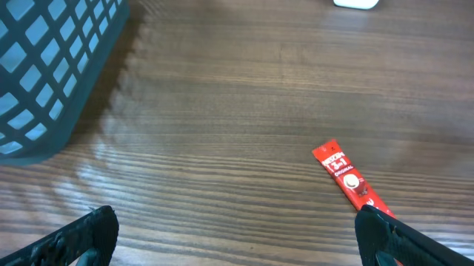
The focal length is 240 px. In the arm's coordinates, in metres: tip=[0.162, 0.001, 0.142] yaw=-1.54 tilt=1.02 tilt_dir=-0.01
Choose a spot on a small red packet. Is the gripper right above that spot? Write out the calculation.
Small red packet: pixel (359, 192)
Where the gripper would land: (225, 256)
Offset right in the picture: about 0.144 m
Offset up in the picture: about 0.064 m
Picture right, in the arm's axes = (cos(yaw), sin(yaw)) = (cos(-1.54), sin(-1.54)) = (0.031, -1.000)
Picture up, in the arm's axes = (-sin(yaw), cos(yaw)) = (1.000, 0.031)
Move = offset right * picture right + offset up * picture up = 0.144 * (0.031, -1.000) + 0.064 * (1.000, 0.031) = (0.068, -0.142) m
New position = tip + move = (0.162, 0.001) + (0.068, -0.142) = (0.230, -0.141) m
Length of the move = sqrt(0.068^2 + (-0.142)^2) = 0.157 m
Lined up (within 0.02 m)? 0.157 >= 0.02, so no
